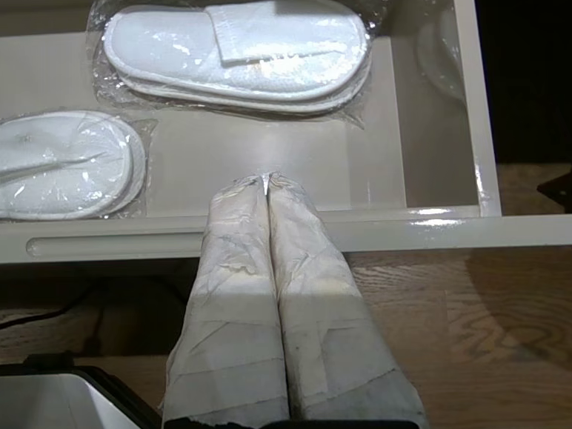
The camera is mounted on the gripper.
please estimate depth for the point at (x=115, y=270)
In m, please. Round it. 0.84 m
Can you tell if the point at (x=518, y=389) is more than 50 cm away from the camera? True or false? true
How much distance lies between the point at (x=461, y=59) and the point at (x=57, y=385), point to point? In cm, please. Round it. 57 cm
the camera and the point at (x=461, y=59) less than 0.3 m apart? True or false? false
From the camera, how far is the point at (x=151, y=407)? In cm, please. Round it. 81 cm
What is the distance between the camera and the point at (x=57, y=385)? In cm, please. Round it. 57 cm
